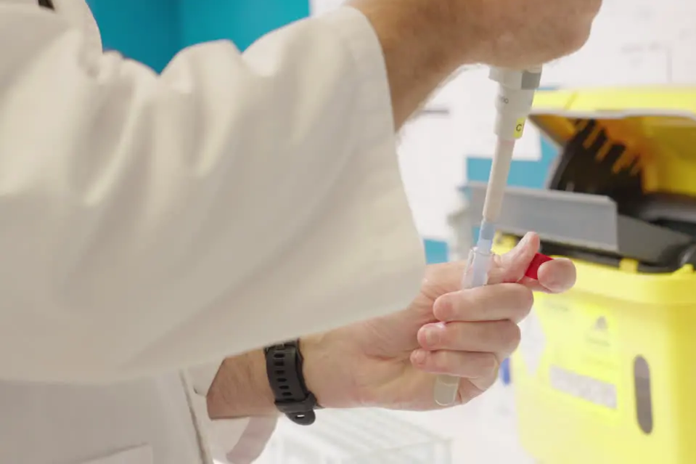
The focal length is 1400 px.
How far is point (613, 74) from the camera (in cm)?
110.3
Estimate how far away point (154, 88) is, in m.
0.550
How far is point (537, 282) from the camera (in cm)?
75.1
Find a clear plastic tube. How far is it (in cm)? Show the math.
Position in the image: (468, 281)
Edge pixels: (442, 405), (488, 225)
Size in the image = √((488 − 442)² + (405 − 225)²) = 186 px
True size ≈ 10.0 cm
Distance from the camera = focal length × true size ÷ size in the image = 1400 × 10.0 ÷ 186 = 75.3 cm
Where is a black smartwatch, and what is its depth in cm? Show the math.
Position in the image: (290, 383)
Edge pixels: (277, 344), (305, 425)
Size in the image = √((305 − 277)² + (425 − 344)²) = 86 px
True size ≈ 5.0 cm
Distance from the camera = focal length × true size ÷ size in the image = 1400 × 5.0 ÷ 86 = 81.4 cm
